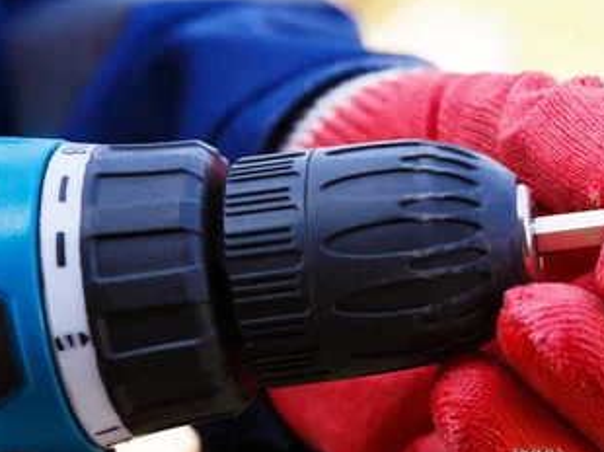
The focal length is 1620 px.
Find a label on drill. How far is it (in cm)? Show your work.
Pixel: (73, 293)
Edge pixels: (61, 145), (96, 441)
Size in the image = √((96 - 61)² + (441 - 145)²) = 298 px
Real size ≈ 5.5 cm
Depth = focal length × real size / size in the image = 1620 × 5.5 / 298 = 29.9 cm
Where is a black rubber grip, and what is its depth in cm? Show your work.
Pixel: (367, 258)
Edge pixels: (230, 285), (519, 226)
Size in the image = √((519 - 230)² + (285 - 226)²) = 295 px
Real size ≈ 5.4 cm
Depth = focal length × real size / size in the image = 1620 × 5.4 / 295 = 29.7 cm
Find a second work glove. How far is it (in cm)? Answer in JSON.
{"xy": [564, 355], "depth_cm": 29.2}
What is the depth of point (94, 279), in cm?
29.7
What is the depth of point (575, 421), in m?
0.308
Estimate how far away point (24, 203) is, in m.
0.300
